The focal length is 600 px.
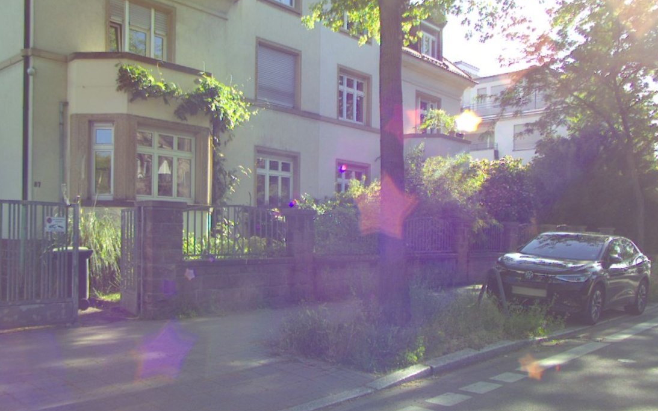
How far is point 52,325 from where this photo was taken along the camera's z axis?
765cm

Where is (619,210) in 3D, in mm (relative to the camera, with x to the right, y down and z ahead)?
(12202, 272, 28003)

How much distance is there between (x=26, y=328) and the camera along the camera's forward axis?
7.34m

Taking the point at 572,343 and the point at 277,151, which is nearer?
the point at 572,343

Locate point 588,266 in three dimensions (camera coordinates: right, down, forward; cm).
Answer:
(449, 106, 1139)

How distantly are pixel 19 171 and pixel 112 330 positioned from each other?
6826 mm

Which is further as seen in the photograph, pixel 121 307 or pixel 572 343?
pixel 121 307

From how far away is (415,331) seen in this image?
25.7ft

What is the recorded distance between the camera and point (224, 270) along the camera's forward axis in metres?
10.0

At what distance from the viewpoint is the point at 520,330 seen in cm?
942

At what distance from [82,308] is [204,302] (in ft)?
7.30

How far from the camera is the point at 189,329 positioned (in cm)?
794

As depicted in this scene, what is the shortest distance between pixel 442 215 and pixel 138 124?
860 cm

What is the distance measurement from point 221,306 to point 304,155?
1041 cm

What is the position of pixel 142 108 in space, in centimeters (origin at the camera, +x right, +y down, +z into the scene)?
(-423, -215, 1316)

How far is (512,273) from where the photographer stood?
11807 mm

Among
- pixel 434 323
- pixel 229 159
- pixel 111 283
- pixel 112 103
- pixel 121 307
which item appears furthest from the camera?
pixel 229 159

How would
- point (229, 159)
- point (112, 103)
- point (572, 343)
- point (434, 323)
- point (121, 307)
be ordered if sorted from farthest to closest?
point (229, 159) → point (112, 103) → point (121, 307) → point (572, 343) → point (434, 323)

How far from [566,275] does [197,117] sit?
28.4 ft

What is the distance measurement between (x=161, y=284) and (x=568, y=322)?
7100 mm

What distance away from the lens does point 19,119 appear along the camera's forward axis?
41.6 feet

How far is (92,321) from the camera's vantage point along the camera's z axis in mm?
8267

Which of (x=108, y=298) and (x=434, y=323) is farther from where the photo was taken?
(x=108, y=298)
